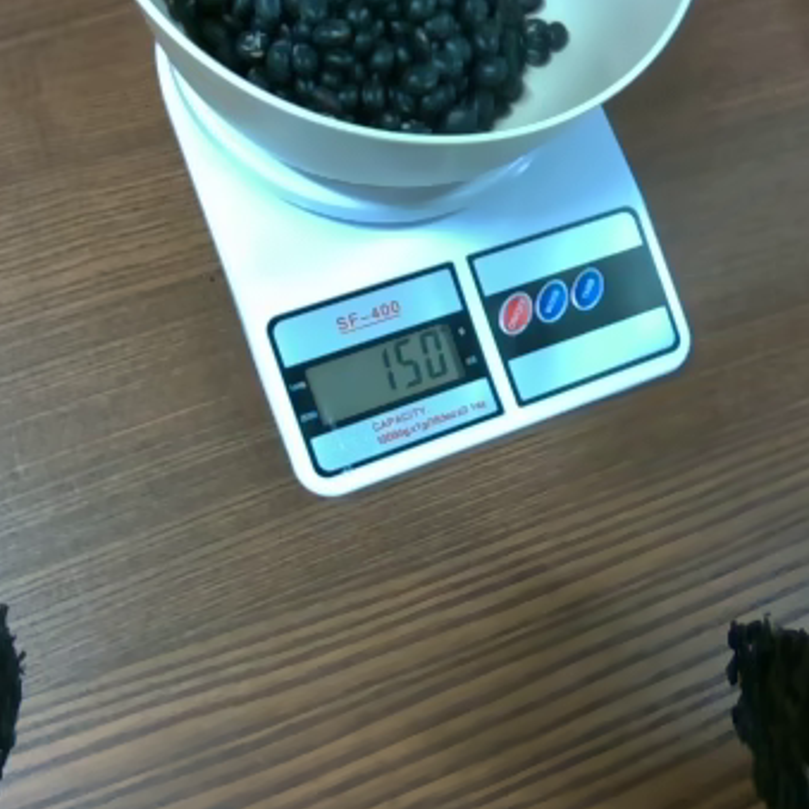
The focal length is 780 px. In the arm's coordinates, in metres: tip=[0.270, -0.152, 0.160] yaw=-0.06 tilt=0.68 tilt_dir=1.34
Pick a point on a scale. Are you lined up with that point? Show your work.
Scale: at (597, 349)
Where the gripper would land, going straight down: (323, 595)
Offset right in the image ≈ 0.094 m
Offset up in the image ≈ 0.085 m
Image right, in the arm's axes = (cos(yaw), sin(yaw)) = (cos(-0.06), sin(-0.06)) = (0.998, -0.060)
Image up, in the arm's axes = (-sin(yaw), cos(yaw)) = (0.060, 0.998)
Move = offset right × image right + offset up × image up = 0.094 × (0.998, -0.060) + 0.085 × (0.060, 0.998) = (0.099, 0.079) m
Target = tip + move = (0.270, -0.152) + (0.099, 0.079) = (0.369, -0.073) m
Length of the move = √(0.099² + 0.079²) = 0.127 m
Lined up (within 0.02 m)? 0.127 ≥ 0.02, so no
